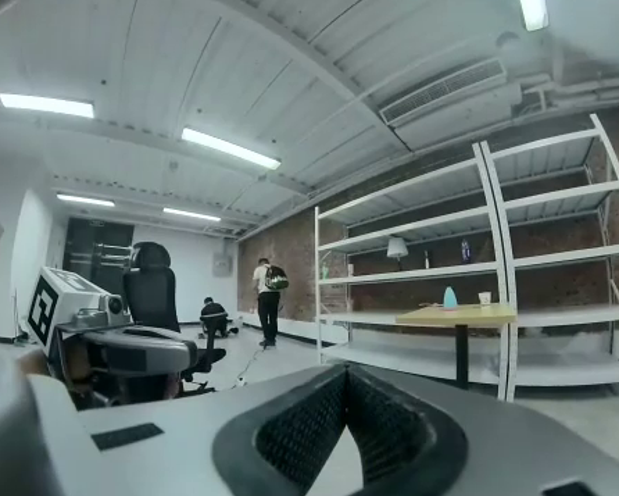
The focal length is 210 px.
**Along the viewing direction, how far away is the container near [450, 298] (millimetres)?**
1023 millimetres

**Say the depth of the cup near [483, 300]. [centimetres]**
90.0 centimetres

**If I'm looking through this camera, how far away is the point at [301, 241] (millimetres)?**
3952 millimetres

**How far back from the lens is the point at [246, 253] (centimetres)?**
599.5 centimetres

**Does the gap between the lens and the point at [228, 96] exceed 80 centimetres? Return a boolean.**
true

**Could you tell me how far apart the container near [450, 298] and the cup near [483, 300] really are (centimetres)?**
19.5 centimetres

